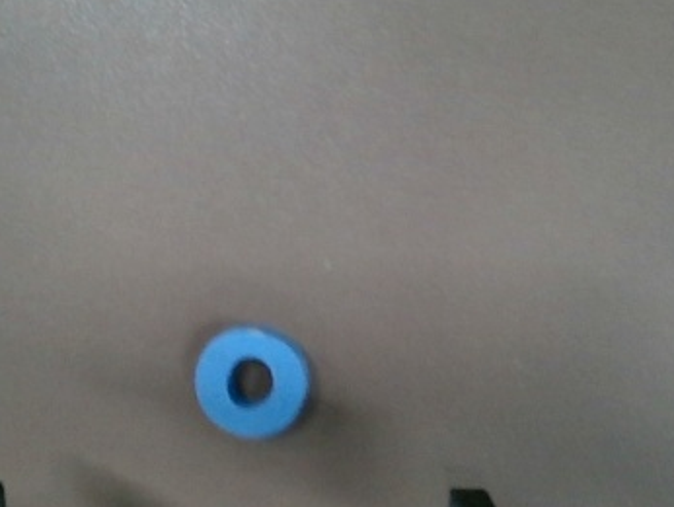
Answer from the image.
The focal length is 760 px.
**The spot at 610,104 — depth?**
168 mm

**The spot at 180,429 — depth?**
178 mm

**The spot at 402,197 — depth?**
171 mm

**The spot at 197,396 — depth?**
170 mm

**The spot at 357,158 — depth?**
171 mm

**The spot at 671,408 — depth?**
174 mm

